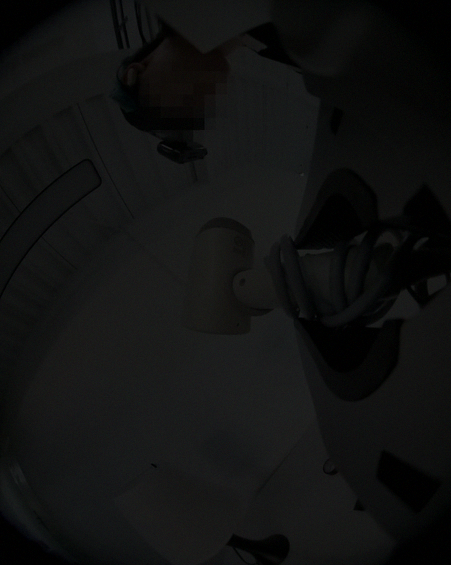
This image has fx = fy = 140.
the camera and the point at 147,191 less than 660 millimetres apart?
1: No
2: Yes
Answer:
1
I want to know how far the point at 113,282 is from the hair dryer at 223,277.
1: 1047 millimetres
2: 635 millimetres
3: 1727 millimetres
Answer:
1
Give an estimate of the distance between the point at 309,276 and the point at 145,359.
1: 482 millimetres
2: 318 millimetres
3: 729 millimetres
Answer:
3
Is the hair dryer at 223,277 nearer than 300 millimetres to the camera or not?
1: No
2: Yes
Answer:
2
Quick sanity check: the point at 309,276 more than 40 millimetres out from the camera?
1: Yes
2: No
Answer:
1
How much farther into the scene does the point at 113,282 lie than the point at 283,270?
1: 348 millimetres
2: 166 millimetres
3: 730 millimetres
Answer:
3
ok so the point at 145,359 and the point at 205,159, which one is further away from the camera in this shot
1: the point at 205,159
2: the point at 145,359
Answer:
1
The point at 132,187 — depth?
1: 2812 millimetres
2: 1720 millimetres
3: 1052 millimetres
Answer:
3
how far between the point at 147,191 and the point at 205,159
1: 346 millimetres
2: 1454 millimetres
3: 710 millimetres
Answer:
3
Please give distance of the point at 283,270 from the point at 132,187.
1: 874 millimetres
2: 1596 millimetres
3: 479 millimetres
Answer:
2
